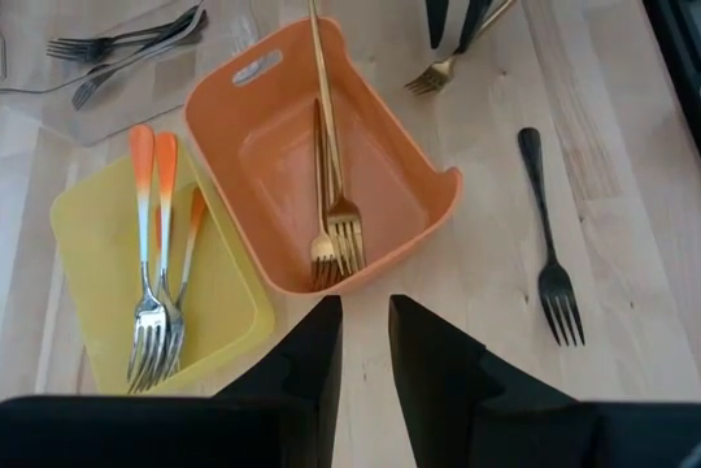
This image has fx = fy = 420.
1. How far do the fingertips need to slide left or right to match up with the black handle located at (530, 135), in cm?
right: 15.9 cm
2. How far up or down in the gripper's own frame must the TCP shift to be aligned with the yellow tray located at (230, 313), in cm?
down: 12.6 cm
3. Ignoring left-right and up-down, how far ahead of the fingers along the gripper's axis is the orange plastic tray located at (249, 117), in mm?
~302 mm
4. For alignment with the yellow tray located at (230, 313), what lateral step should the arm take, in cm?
left: 9.0 cm
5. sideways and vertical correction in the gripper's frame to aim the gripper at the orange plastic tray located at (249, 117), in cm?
left: 7.9 cm and up: 2.8 cm
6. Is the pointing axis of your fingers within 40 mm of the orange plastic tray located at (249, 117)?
no
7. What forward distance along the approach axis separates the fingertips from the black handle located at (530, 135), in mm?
~259 mm
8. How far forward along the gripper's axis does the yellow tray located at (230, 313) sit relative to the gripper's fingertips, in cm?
~21.5 cm
